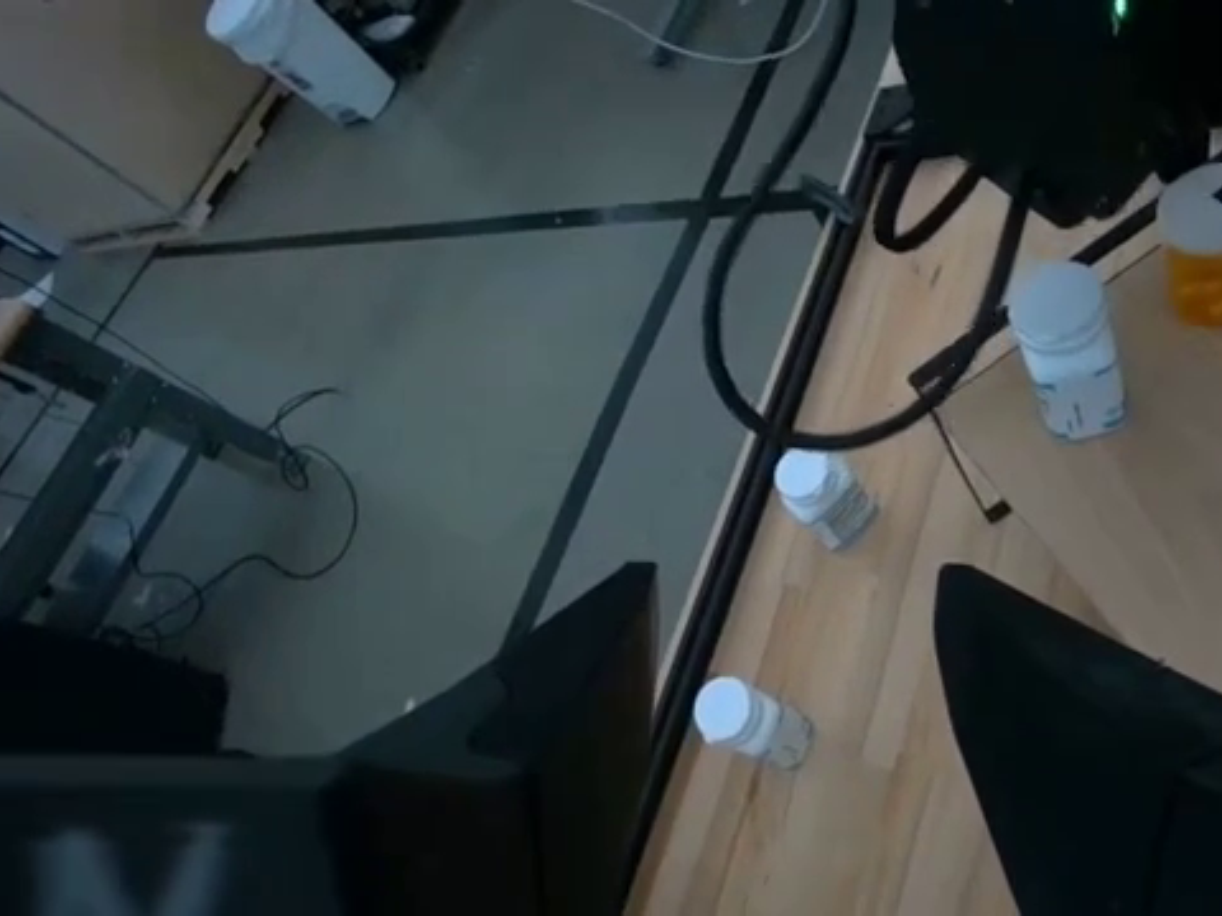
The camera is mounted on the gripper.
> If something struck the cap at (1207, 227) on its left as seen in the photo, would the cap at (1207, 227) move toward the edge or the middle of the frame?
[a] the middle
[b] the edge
b
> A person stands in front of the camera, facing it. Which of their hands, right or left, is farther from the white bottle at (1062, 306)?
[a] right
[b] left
a
